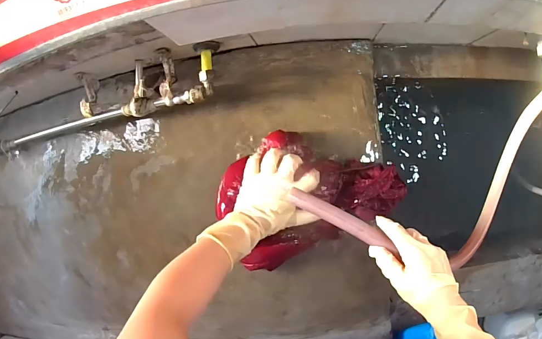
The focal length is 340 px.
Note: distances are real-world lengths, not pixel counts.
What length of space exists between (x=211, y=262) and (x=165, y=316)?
116 mm

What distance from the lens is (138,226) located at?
638 mm

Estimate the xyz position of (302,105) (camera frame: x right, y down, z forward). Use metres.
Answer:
(0.053, -0.111, 0.588)

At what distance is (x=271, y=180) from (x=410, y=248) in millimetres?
228

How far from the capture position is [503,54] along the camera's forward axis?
0.57m

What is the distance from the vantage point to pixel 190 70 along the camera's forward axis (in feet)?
1.94

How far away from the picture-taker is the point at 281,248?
565 millimetres

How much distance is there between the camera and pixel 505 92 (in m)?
0.64

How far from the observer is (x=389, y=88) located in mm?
699

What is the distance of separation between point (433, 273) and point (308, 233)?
251mm

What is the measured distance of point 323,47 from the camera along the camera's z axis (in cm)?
55.9

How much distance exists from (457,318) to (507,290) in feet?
1.56

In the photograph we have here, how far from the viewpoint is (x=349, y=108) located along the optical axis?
58.2 centimetres

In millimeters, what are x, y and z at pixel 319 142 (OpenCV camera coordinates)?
(85, -48, 599)

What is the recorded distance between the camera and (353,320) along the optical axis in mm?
645

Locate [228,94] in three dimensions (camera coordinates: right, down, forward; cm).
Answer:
(-7.7, -13.2, 59.6)
